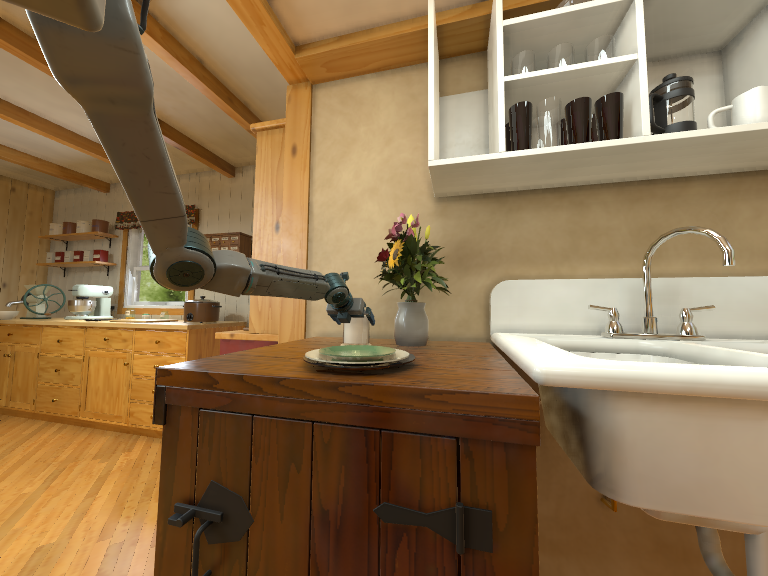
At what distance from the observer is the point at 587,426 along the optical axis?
0.54 meters

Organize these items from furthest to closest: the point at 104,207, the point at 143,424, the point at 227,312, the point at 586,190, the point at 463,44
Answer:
the point at 104,207
the point at 227,312
the point at 143,424
the point at 463,44
the point at 586,190

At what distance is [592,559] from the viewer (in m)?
1.01

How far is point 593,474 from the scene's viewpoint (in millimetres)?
545

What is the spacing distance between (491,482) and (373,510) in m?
0.20

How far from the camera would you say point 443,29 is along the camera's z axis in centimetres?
113.5

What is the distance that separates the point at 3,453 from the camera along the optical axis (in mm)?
2045

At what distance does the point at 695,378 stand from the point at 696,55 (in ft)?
4.30

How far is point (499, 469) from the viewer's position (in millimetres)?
451

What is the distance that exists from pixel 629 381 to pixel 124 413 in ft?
10.51

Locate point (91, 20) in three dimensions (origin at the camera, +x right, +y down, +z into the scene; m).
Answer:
(-0.203, -0.186, 0.203)

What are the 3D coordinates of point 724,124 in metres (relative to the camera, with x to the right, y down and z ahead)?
(1.169, -0.561, 1.001)

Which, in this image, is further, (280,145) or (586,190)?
(280,145)

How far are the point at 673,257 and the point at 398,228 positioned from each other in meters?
0.96

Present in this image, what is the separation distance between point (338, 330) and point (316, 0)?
1.28m

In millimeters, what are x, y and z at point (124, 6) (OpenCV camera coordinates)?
(-275, -299, 309)

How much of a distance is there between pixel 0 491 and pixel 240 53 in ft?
9.20

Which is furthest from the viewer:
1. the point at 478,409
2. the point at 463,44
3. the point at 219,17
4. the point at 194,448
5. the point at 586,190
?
the point at 219,17

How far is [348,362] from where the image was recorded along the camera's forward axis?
1.855 feet

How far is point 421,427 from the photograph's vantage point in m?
0.48

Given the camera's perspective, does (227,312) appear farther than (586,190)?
Yes

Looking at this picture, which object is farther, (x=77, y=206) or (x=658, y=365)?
(x=77, y=206)

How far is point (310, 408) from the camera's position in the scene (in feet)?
1.73
